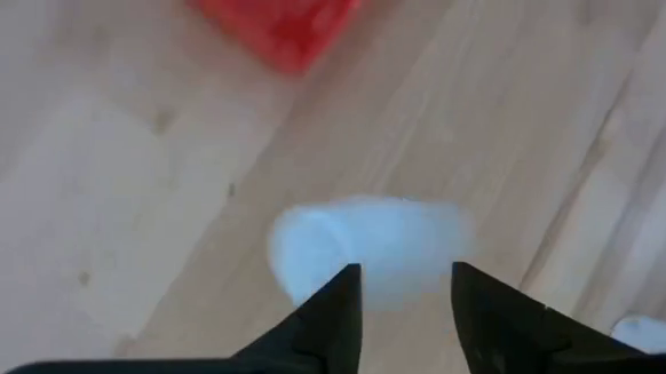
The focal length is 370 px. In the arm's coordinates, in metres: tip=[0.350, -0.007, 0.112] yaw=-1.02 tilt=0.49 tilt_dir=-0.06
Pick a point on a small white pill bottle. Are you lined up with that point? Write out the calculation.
Small white pill bottle: at (372, 248)
Going straight down, the gripper lands at: (330, 250)
Error right in the picture ≈ 0.027 m
Error up in the picture ≈ 0.001 m
Picture right, in the arm's axes = (cos(yaw), sin(yaw)) = (cos(-1.02), sin(-1.02)) = (0.523, -0.852)
Picture up, in the arm's axes = (-sin(yaw), cos(yaw)) = (0.852, 0.523)
Move = error right * picture right + error up * picture up = 0.027 * (0.523, -0.852) + 0.001 * (0.852, 0.523) = (0.015, -0.022) m
Goal = tip + move = (0.350, -0.007) + (0.015, -0.022) = (0.365, -0.029) m
Distance to move = sqrt(0.015^2 + (-0.022)^2) = 0.027 m
Lined up (within 0.02 m)? 0.027 >= 0.02, so no
